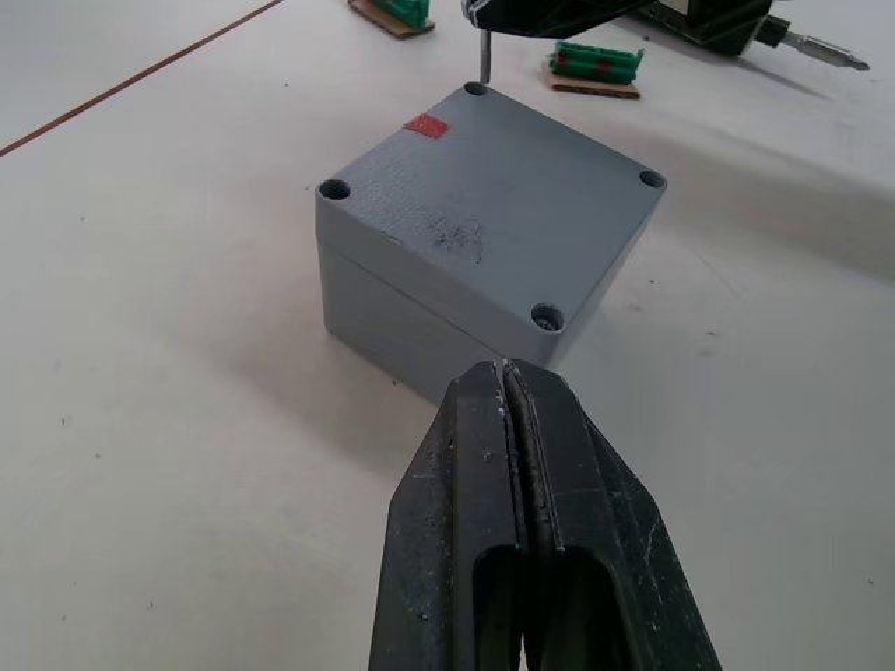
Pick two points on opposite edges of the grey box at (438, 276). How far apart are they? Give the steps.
Actual size ≈ 9.3 cm
Edge pixels: (383, 367), (539, 113)
Apparent size = √((539 − 383)² + (367 − 113)²) = 298 px
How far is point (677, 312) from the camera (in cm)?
21.0
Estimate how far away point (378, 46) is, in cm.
28.9
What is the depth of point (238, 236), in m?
0.200
